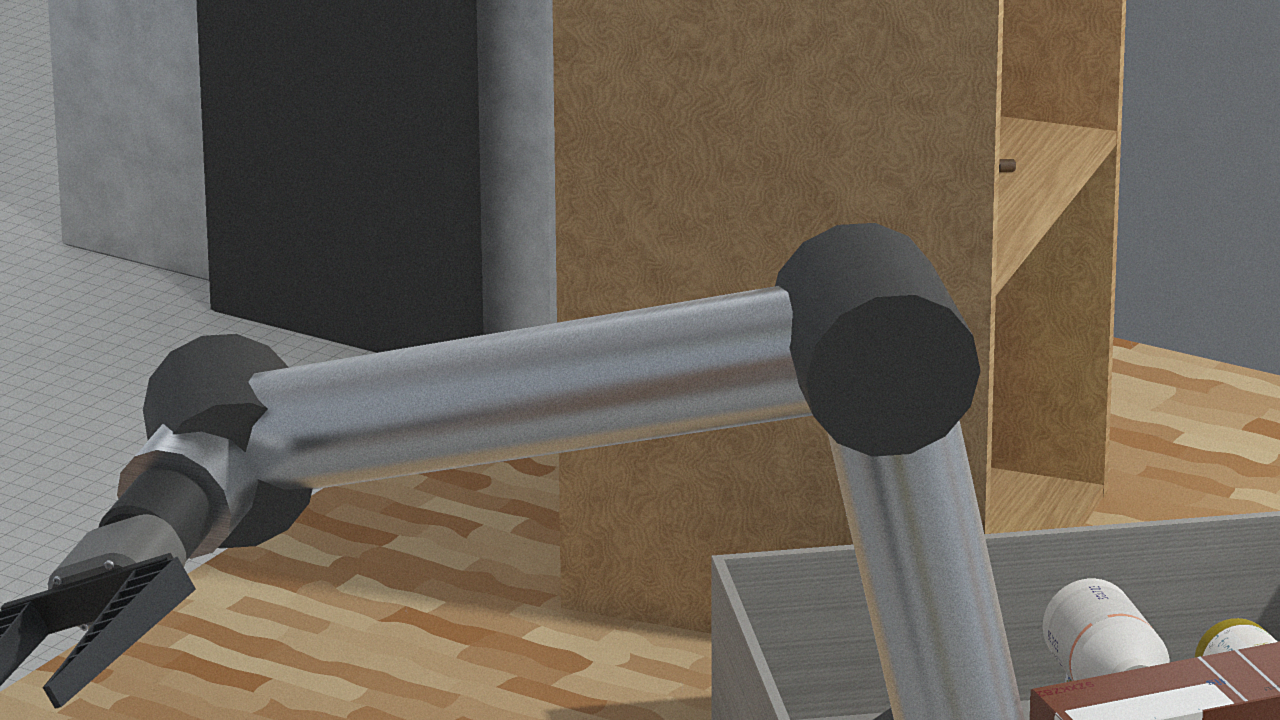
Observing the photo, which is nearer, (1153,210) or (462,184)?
(1153,210)

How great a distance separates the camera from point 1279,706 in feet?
8.49

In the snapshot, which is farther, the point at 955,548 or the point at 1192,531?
the point at 1192,531

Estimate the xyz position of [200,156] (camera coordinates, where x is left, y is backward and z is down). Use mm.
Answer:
(552, -5898, -256)

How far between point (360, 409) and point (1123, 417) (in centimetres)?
107.8

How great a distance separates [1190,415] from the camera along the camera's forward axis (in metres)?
3.40

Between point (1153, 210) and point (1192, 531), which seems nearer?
point (1192, 531)

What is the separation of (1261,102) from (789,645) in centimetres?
204.7

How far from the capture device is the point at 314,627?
3.10 m

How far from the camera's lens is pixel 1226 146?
16.112 feet

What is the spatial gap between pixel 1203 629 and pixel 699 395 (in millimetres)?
759

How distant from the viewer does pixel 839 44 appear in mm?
2890

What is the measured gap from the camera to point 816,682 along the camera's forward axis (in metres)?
2.96

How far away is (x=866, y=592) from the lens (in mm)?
2352

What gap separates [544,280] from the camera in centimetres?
567.1

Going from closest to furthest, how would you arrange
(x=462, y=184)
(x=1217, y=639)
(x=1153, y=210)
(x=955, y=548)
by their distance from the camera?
(x=955, y=548), (x=1217, y=639), (x=1153, y=210), (x=462, y=184)

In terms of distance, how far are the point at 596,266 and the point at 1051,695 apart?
554mm

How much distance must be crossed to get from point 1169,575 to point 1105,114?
35.6cm

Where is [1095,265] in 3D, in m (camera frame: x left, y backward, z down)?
(-0.311, -3.208, -0.065)

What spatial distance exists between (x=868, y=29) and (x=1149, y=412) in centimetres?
62.2

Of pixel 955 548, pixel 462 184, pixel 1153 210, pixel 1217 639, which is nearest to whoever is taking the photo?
pixel 955 548

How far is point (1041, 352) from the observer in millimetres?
3248

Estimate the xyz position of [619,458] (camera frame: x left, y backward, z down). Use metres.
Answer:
(0.013, -3.062, 0.064)
